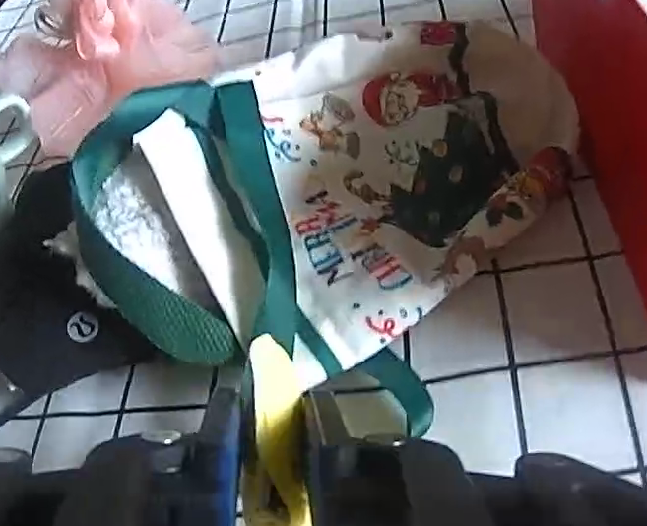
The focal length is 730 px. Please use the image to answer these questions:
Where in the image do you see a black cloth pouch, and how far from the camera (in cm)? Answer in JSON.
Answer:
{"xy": [65, 312], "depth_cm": 28.7}

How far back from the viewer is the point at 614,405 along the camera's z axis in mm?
237

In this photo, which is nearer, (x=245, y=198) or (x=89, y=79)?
(x=245, y=198)

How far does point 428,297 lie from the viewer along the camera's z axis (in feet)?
0.901

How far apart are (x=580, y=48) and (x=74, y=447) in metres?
0.264

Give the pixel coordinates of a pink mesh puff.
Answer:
(114,46)

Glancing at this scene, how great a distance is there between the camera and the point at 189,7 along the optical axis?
53.9 cm

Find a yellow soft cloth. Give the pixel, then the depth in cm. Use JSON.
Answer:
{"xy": [277, 499], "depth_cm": 13.1}

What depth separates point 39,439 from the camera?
0.941 feet

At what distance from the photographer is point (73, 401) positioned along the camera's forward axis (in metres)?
0.297

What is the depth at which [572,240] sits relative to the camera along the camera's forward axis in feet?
0.953

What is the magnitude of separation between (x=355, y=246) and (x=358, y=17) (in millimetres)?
229

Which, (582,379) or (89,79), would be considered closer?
(582,379)

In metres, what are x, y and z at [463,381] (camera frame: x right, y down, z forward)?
(0.050, 0.043, 0.259)

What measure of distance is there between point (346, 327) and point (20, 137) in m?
0.235

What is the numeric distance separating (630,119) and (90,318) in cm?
22.0

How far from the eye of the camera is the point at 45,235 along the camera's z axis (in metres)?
0.319

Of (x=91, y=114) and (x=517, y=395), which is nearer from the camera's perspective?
(x=517, y=395)

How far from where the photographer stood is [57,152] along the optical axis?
1.284 ft

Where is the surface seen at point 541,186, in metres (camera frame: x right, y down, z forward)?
(0.088, -0.030, 0.285)
